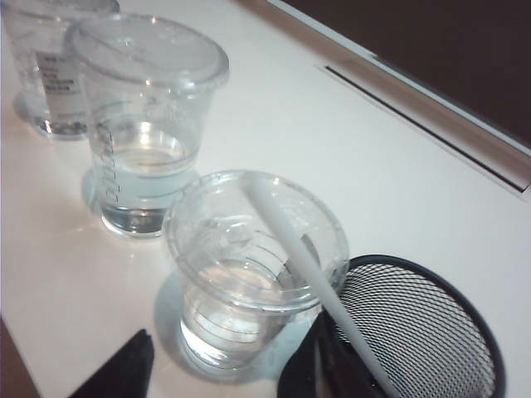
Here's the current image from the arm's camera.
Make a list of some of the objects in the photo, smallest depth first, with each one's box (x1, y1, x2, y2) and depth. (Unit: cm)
- clear plastic cup: [163, 171, 348, 370]; 16.4 cm
- clear plastic cup: [66, 14, 228, 237]; 19.8 cm
- black mesh cup: [278, 255, 505, 398]; 21.1 cm
- clear plastic cup: [2, 0, 119, 139]; 28.2 cm

